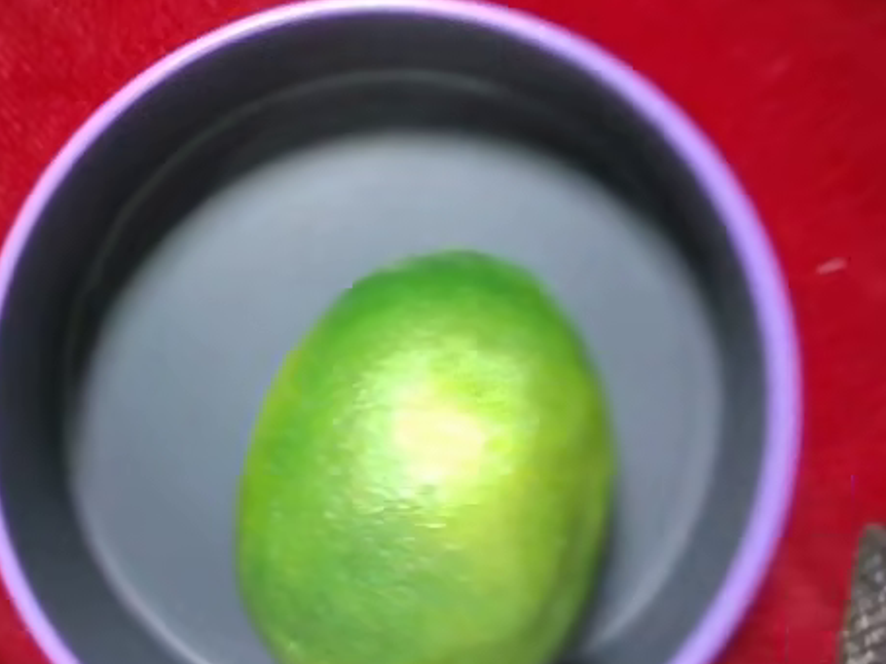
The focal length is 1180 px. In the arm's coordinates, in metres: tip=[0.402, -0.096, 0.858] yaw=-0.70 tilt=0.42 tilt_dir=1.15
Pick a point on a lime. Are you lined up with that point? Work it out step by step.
Lime: pixel (421, 483)
Spot straight below the gripper: (409, 517)
Offset right in the picture ≈ 0.002 m
Offset up in the picture ≈ 0.006 m
Picture right, in the arm's axes = (cos(yaw), sin(yaw)) = (cos(-0.70), sin(-0.70)) = (0.765, -0.644)
Picture up, in the arm's axes = (-sin(yaw), cos(yaw)) = (0.644, 0.765)
Move = offset right × picture right + offset up × picture up = 0.002 × (0.765, -0.644) + 0.006 × (0.644, 0.765) = (0.005, 0.003) m
Goal = tip + move = (0.402, -0.096) + (0.005, 0.003) = (0.407, -0.093) m
Distance to move = √(0.005² + 0.003²) = 0.006 m
Lined up (within 0.02 m)? 0.006 < 0.02, so yes
